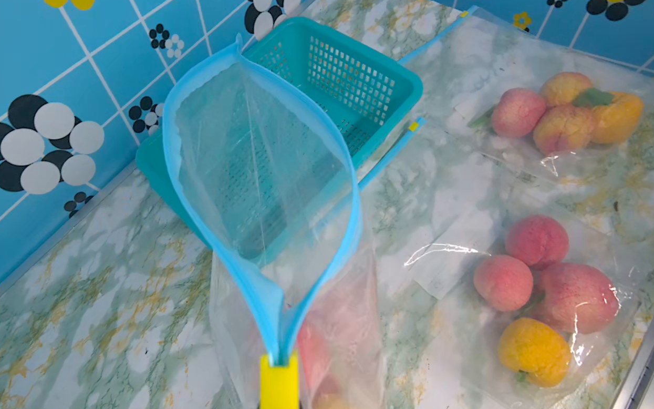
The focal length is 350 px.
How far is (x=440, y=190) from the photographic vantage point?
55.5 centimetres

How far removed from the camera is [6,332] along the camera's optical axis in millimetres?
461

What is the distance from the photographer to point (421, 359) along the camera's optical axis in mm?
449

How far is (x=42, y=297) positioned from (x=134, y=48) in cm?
39.8

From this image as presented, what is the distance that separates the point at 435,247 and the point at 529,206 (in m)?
0.141

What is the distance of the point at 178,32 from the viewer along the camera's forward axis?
583mm

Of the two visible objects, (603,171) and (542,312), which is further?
(603,171)

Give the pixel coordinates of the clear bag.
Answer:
(543,311)

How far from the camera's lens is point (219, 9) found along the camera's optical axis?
62.9 cm

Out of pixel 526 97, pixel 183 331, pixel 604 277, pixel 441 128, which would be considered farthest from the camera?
pixel 441 128

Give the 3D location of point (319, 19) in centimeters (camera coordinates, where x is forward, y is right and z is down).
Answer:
(74.7, -2.3, -35.7)

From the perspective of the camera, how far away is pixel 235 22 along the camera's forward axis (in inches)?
26.57

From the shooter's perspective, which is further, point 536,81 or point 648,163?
point 536,81

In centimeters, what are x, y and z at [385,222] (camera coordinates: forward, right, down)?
(53.3, 8.1, 2.4)

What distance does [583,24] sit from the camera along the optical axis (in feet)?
2.285

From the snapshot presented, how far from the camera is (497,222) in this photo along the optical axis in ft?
1.737

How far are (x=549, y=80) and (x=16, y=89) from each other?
0.750 metres

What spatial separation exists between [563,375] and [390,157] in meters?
0.328
